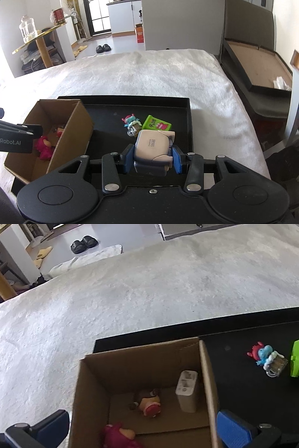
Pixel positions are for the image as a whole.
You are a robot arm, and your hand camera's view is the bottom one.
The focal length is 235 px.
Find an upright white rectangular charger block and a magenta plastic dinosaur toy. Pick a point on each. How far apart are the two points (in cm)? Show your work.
Upright white rectangular charger block: pixel (187, 392), depth ≈ 26.3 cm
Magenta plastic dinosaur toy: pixel (125, 445), depth ≈ 26.7 cm
Gap in the image plane ≈ 9.8 cm
Depth gap = 26.7 - 26.3 = 0.4 cm
Straight-line distance = sqrt(gap in the image plane^2 + depth gap^2) = sqrt(9.8^2 + 0.4^2) = 9.8 cm
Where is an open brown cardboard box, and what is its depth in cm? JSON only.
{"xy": [137, 363], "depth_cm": 28.4}
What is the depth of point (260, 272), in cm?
42.3
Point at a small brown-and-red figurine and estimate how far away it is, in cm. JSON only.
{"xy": [147, 401], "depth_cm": 29.3}
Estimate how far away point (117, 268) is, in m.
0.60
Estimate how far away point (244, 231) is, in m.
0.52
